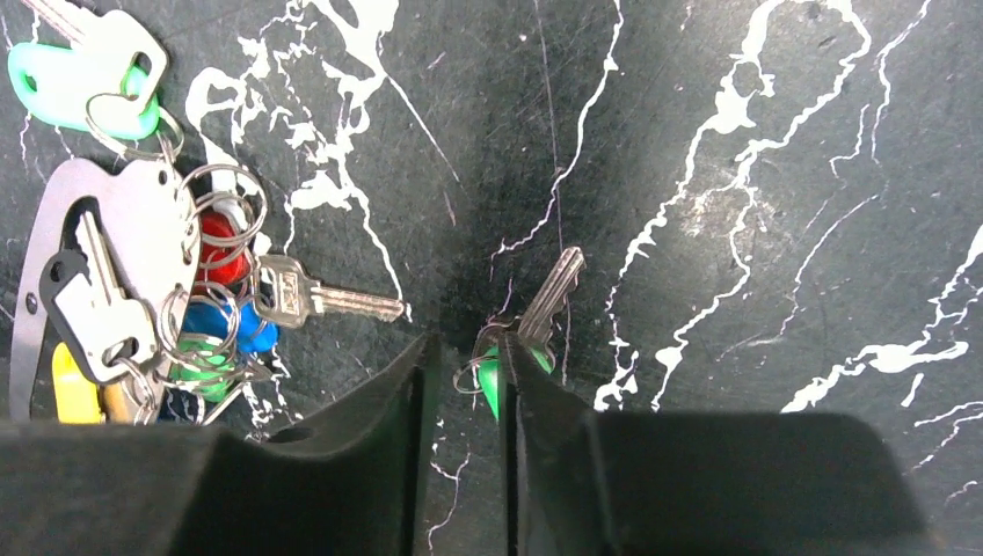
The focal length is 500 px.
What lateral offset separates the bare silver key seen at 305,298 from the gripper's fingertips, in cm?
Left: 5.3 cm
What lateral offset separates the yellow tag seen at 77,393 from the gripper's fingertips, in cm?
Left: 12.9 cm
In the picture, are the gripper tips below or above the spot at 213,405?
Above
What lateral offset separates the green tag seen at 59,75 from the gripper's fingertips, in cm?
Left: 11.5 cm
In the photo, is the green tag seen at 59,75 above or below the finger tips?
Above
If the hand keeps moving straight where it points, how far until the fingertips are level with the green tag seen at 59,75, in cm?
5.6 cm
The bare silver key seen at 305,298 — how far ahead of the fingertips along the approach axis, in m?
0.021 m
